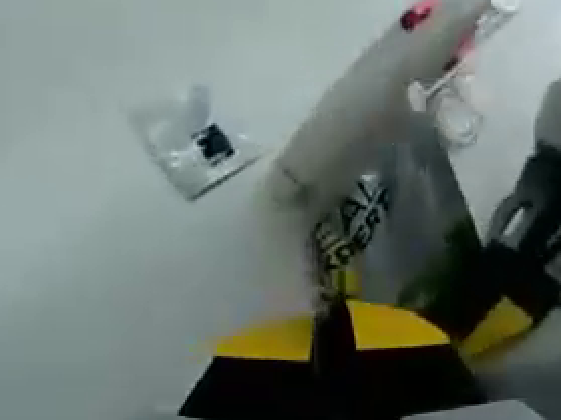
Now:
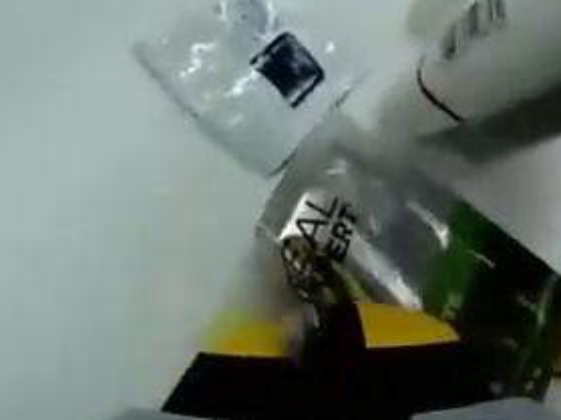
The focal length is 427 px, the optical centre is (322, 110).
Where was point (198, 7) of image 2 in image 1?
[168, 98]
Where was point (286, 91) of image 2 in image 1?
[208, 157]
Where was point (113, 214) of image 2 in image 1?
[96, 196]
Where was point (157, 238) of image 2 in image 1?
[117, 216]
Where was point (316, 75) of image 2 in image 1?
[228, 150]
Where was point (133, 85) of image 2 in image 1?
[123, 132]
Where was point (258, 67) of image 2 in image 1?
[196, 140]
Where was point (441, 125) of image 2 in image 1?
[293, 191]
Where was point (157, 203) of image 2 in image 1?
[122, 198]
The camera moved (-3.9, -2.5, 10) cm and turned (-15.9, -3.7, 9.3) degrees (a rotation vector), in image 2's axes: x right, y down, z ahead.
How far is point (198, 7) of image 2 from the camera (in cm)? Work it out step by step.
Same point in image 1: (168, 98)
Lens distortion: too large to triangulate
Estimated depth ~ 14.7 cm
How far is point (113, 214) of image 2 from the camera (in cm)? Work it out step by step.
Same point in image 1: (96, 196)
Lens distortion: too large to triangulate
Estimated depth ~ 11.5 cm
